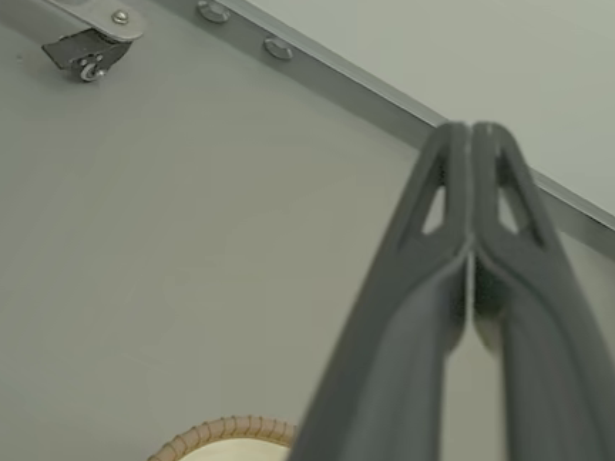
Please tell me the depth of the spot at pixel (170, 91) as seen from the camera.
72.4cm
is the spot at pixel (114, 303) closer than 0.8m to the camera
yes
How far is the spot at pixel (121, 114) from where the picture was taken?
68.3cm
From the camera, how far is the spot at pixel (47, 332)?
55.5cm
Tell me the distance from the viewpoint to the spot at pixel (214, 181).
68.9cm
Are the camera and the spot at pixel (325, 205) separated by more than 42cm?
yes
